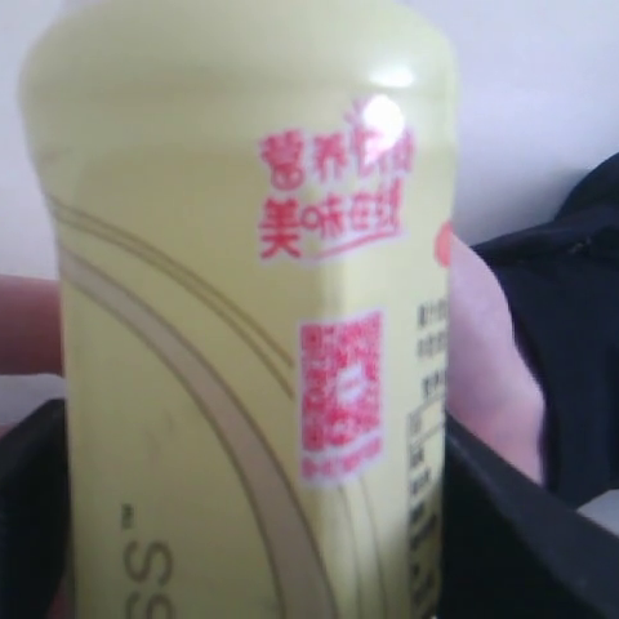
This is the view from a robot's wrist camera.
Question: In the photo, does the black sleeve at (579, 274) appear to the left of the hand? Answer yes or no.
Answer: No

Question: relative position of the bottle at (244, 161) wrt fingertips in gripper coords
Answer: 2 millimetres to the left, then 59 millimetres up, then 30 millimetres back

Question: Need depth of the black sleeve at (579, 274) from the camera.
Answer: Around 184 millimetres

